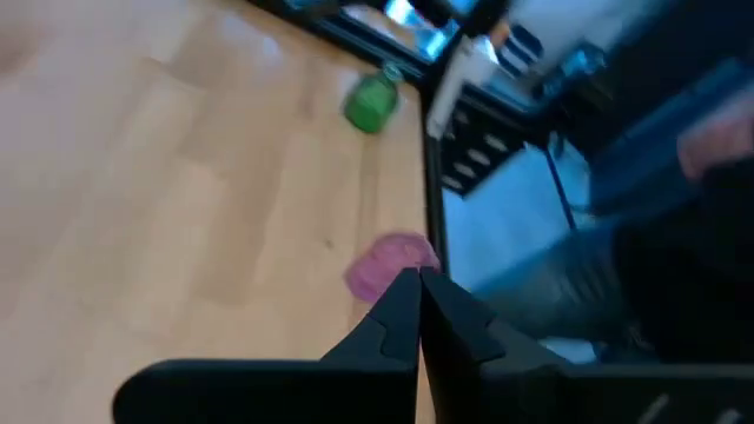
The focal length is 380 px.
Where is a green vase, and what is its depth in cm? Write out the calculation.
Position in the image: (372, 98)
Edges: (356, 127), (395, 65)
Size in the image = √((395 - 356)² + (127 - 65)²) = 73 px
Actual size ≈ 9.5 cm
Depth = focal length × actual size / size in the image = 380 × 9.5 / 73 = 49.5 cm
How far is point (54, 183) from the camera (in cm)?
29.0
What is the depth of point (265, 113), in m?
0.436
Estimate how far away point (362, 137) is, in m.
0.503
